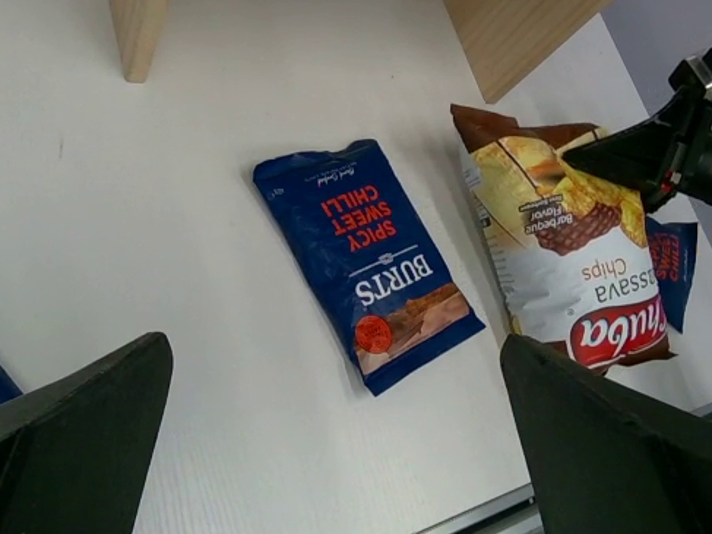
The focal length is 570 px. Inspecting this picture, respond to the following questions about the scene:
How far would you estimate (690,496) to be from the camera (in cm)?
7.0

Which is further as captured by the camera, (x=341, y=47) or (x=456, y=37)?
(x=456, y=37)

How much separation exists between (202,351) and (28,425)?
30.8cm

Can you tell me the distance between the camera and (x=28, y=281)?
34.6cm

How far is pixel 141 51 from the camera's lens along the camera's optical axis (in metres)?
0.406

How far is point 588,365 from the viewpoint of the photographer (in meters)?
0.474

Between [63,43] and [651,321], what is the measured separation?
523 millimetres

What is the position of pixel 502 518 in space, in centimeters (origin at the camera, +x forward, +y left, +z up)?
(45.1, -11.6, -20.0)

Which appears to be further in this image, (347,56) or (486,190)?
(347,56)

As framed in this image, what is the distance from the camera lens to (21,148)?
37.4 cm

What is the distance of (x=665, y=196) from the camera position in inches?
19.71

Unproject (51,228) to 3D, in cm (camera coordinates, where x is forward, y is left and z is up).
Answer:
(36.4, 19.7, 2.5)

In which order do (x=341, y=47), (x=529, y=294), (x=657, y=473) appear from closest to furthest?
1. (x=657, y=473)
2. (x=529, y=294)
3. (x=341, y=47)

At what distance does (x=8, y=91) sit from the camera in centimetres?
38.3

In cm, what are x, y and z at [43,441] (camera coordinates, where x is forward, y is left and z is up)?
(8.3, 4.7, -2.6)

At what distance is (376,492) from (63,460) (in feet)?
1.140

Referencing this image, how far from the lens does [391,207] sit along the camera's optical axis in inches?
18.88

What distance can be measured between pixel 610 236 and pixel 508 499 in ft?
0.770

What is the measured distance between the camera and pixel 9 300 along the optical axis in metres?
0.337

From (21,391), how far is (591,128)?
0.501 meters

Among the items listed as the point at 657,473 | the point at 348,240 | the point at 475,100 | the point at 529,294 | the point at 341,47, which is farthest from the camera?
the point at 475,100
